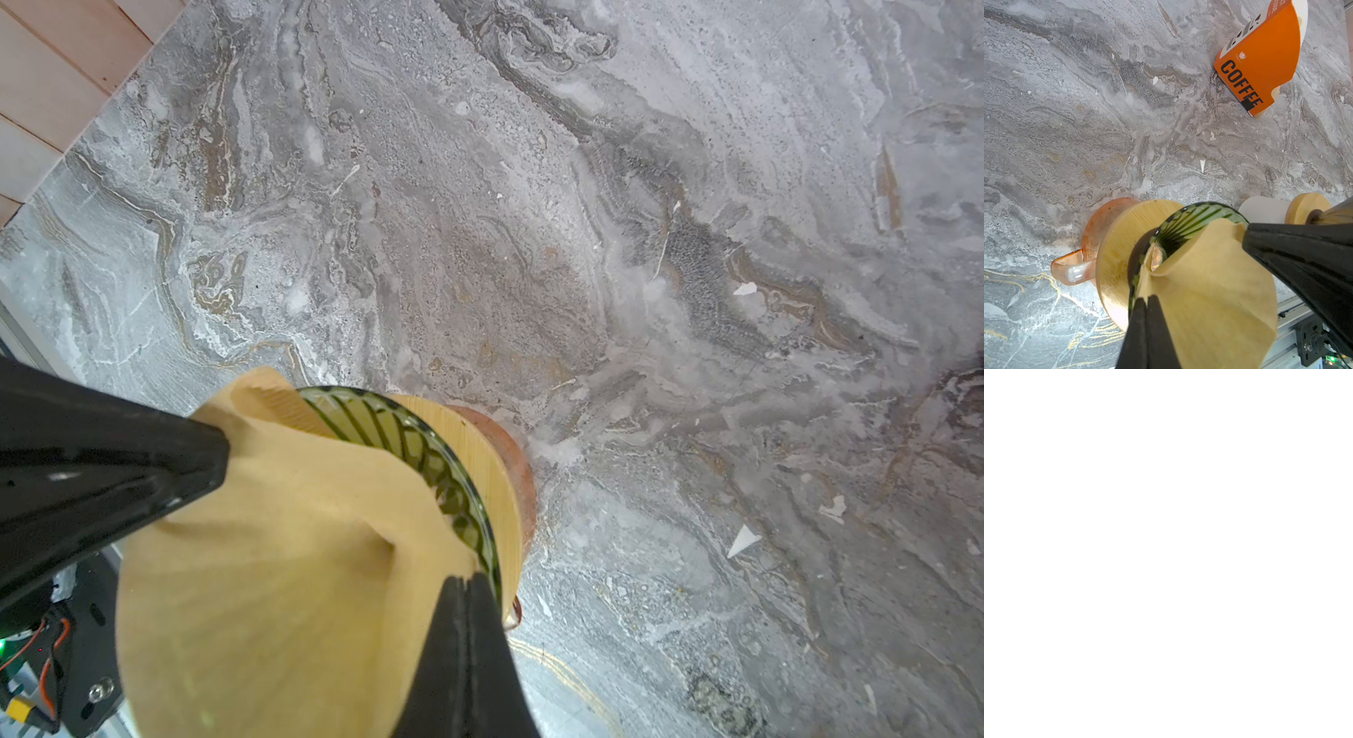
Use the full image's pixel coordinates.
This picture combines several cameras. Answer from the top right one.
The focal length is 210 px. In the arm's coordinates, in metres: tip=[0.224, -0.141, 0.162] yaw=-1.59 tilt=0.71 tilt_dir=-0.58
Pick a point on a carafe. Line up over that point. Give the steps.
Carafe: at (1092, 223)
Spot straight below the gripper: (1111, 277)
Gap right in the picture: about 0.003 m
Gap up in the picture: about 0.031 m
Picture right, in the arm's axes = (cos(yaw), sin(yaw)) = (cos(-1.59), sin(-1.59)) = (-0.019, -1.000)
Picture up, in the arm's axes = (-sin(yaw), cos(yaw)) = (1.000, -0.019)
Move = gap right * picture right + gap up * picture up = 0.003 * (-0.019, -1.000) + 0.031 * (1.000, -0.019) = (0.031, -0.004) m
Target = tip + move = (0.224, -0.141) + (0.031, -0.004) = (0.255, -0.145) m
Length of the move = sqrt(0.031^2 + (-0.004)^2) = 0.031 m
Already lined up (within 0.02 m)? 0.031 >= 0.02, so no
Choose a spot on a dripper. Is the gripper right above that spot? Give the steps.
Dripper: at (1189, 220)
Spot straight below the gripper: (1111, 277)
Gap right in the picture: about 0.034 m
Gap up in the picture: about 0.037 m
Picture right, in the arm's axes = (cos(yaw), sin(yaw)) = (cos(-1.59), sin(-1.59)) = (-0.019, -1.000)
Picture up, in the arm's axes = (-sin(yaw), cos(yaw)) = (1.000, -0.019)
Move = gap right * picture right + gap up * picture up = 0.034 * (-0.019, -1.000) + 0.037 * (1.000, -0.019) = (0.036, -0.035) m
Target = tip + move = (0.224, -0.141) + (0.036, -0.035) = (0.260, -0.176) m
Length of the move = sqrt(0.036^2 + (-0.035)^2) = 0.050 m
Lined up (within 0.02 m)? 0.050 >= 0.02, so no
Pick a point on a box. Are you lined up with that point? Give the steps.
Box: at (1259, 57)
Spot straight below the gripper: (1111, 277)
Gap right in the picture: about 0.219 m
Gap up in the picture: about 0.247 m
Picture right, in the arm's axes = (cos(yaw), sin(yaw)) = (cos(-1.59), sin(-1.59)) = (-0.019, -1.000)
Picture up, in the arm's axes = (-sin(yaw), cos(yaw)) = (1.000, -0.019)
Move = gap right * picture right + gap up * picture up = 0.219 * (-0.019, -1.000) + 0.247 * (1.000, -0.019) = (0.243, -0.224) m
Target = tip + move = (0.224, -0.141) + (0.243, -0.224) = (0.467, -0.365) m
Length of the move = sqrt(0.243^2 + (-0.224)^2) = 0.330 m
Lined up (within 0.02 m)? 0.330 >= 0.02, so no
